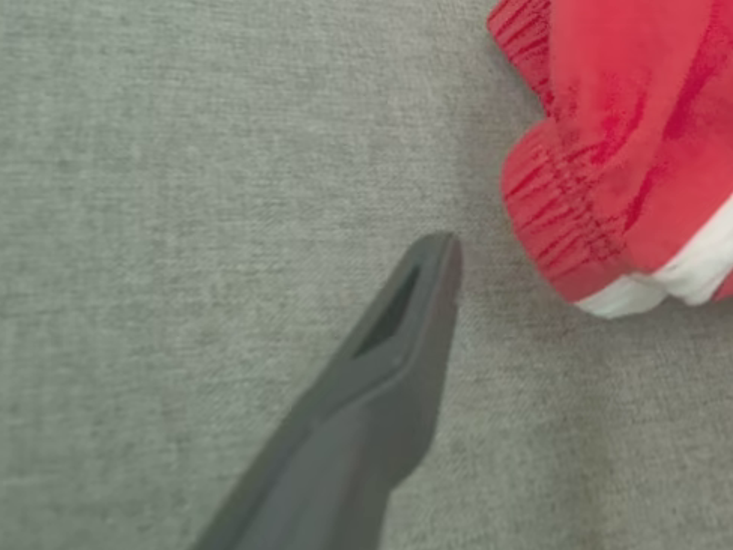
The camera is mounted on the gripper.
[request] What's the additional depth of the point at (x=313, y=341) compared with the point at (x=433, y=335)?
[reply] 48 millimeters
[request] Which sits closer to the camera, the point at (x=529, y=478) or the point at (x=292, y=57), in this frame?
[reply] the point at (x=529, y=478)
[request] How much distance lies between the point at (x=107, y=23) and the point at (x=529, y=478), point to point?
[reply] 133 millimeters
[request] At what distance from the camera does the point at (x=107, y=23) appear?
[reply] 178 millimeters
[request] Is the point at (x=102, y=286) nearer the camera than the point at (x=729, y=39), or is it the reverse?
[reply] the point at (x=729, y=39)
